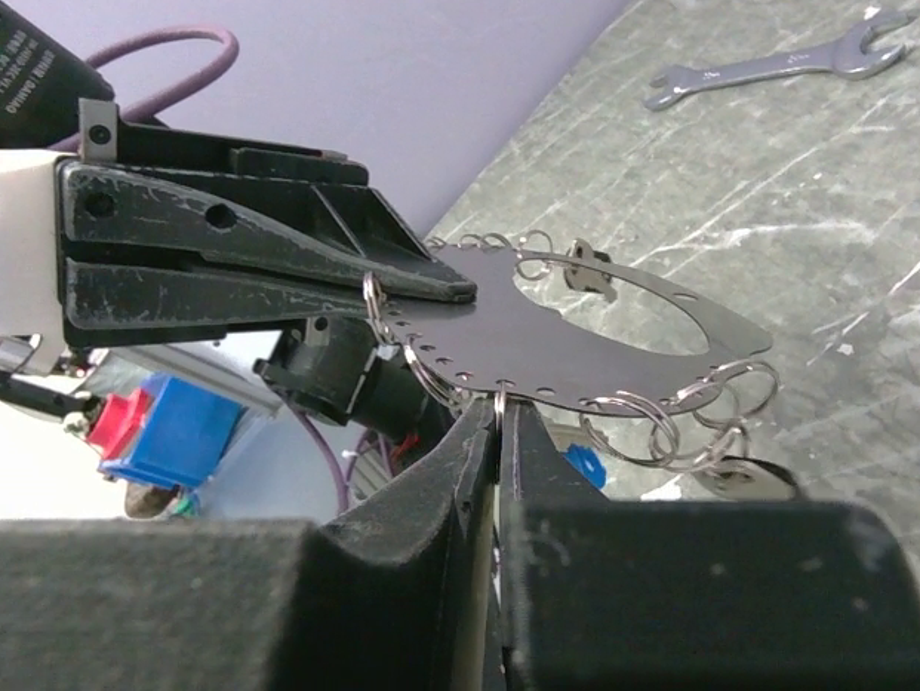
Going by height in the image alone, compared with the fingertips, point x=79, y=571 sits lower.
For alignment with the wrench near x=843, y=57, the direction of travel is right.
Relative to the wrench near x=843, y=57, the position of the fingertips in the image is lower.
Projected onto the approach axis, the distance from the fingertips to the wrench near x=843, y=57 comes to 33.7 cm.
